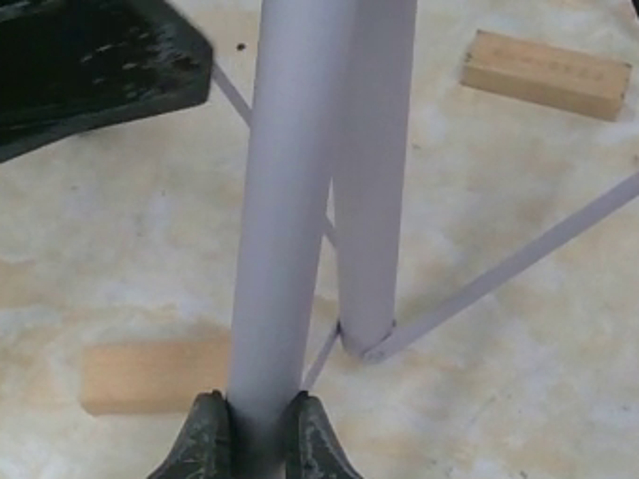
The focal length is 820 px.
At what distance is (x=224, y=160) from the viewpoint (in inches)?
15.43

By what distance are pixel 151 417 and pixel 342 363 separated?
0.266ft

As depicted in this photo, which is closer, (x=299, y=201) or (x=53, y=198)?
(x=299, y=201)

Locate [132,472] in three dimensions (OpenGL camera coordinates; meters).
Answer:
(-0.074, -0.092, -0.312)

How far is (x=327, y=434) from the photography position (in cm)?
12.2

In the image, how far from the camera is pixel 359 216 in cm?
22.8

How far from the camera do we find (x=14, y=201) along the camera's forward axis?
0.385 m

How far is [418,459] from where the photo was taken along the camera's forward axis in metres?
0.309

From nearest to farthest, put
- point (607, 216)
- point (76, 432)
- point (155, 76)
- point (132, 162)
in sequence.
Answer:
point (155, 76)
point (76, 432)
point (607, 216)
point (132, 162)

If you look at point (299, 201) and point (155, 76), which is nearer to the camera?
point (299, 201)

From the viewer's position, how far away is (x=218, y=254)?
1.192ft

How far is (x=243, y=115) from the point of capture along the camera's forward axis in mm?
393

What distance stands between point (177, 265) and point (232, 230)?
3.0 cm

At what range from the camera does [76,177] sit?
391 mm

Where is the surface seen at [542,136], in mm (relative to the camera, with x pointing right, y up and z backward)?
(104, 48, -390)

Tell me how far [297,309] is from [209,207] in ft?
0.840

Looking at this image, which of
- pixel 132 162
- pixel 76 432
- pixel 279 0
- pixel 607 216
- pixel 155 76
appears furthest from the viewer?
pixel 132 162

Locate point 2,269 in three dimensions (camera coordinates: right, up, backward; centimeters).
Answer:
(-14.5, -1.4, -36.5)

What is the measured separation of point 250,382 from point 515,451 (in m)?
0.208

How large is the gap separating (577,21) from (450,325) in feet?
0.619

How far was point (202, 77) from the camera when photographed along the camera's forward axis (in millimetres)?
150

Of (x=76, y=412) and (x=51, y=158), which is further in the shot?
(x=51, y=158)

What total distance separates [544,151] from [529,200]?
2.9 cm
